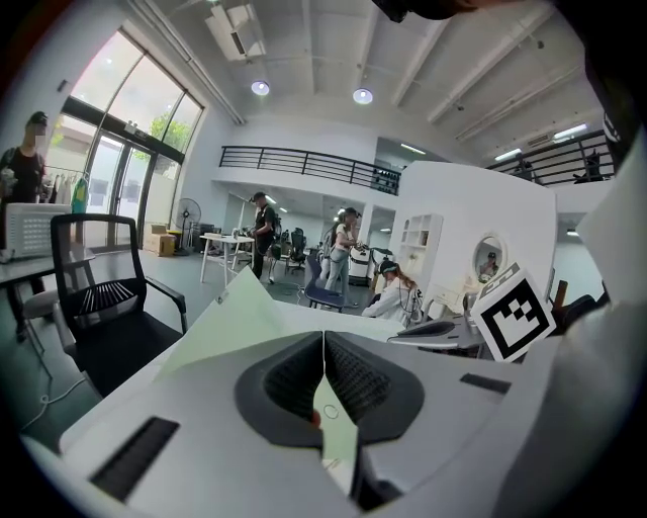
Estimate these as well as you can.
Query: is the camera less than 260 centimetres away from the surface at (412, 134)
Result: No
Query: is the camera less than 290 centimetres away from the surface at (208, 189)
Result: No
Query: is the camera less than 800 centimetres away from the surface at (400, 242)
Result: Yes
Query: is the camera less than 1200 centimetres away from the surface at (220, 210)
Result: Yes
Query: is the camera less than 500 centimetres away from the surface at (462, 223)
Result: Yes
